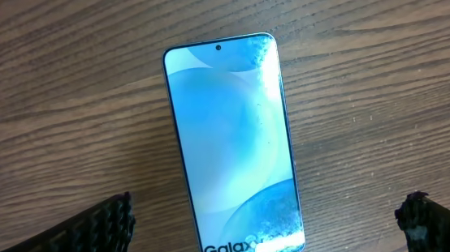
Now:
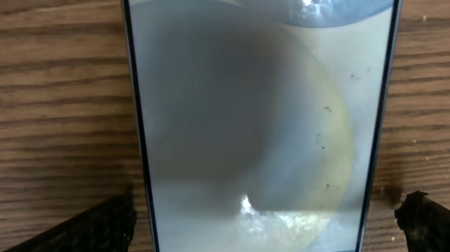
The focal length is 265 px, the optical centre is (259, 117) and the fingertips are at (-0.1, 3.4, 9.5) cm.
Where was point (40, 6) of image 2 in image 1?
[128, 82]
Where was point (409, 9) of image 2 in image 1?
[288, 55]
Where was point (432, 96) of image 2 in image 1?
[312, 92]
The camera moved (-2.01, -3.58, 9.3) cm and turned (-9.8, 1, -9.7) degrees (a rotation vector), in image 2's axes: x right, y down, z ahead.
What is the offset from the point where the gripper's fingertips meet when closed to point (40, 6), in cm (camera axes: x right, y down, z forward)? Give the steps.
In image 1: (128, 82)
Lens distortion: small
Corrected for the turn = (128, 82) rotated by (9.8, -1, 9.7) degrees = (128, 10)
Disparity in x = 128 - 40 = 88 px
Pixels from centre = 128 - 259 = -131 px
Depth = (focal length · move right - pixels from centre · move ahead) / disparity = (265 · (-2.01) - (-131) · 9.3) / 88 = (-532.65 - (-1218.3)) / 88 = 685.65 / 88 = 7.8 cm
Right of the camera = (x - centre x) · depth / focal length = (40 - 259) · 7.8 / 265 = -6.4 cm
Down from the camera = (y - centre y) · depth / focal length = (6 - 117) · 7.8 / 265 = -3.3 cm
Offset = (right, down, depth) - fingertips = (-6.4, -3.3, 7.8) - (-0.1, 3.4, 9.5) = (-6.3, -6.7, -1.7) cm
Between the fingers? no
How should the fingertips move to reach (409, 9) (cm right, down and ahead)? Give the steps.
In image 1: (288, 55)
Lens distortion: small
Corrected for the turn = (288, 55) rotated by (9.8, -1, 9.7) degrees = (299, 11)
Disparity in x = 299 - 409 = -110 px
Pixels from centre = 299 - 259 = 40 px
Depth = (focal length · move right - pixels from centre · move ahead) / disparity = (265 · (-2.01) - 40 · 9.3) / (-110) = (-532.65 - 372) / (-110) = -904.65 / (-110) = 8.2 cm
Right of the camera = (x - centre x) · depth / focal length = (409 - 259) · 8.2 / 265 = 4.6 cm
Down from the camera = (y - centre y) · depth / focal length = (9 - 117) · 8.2 / 265 = -3.3 cm
Offset = (right, down, depth) - fingertips = (4.6, -3.3, 8.2) - (-0.1, 3.4, 9.5) = (4.7, -6.7, -1.3) cm
Between the fingers? no
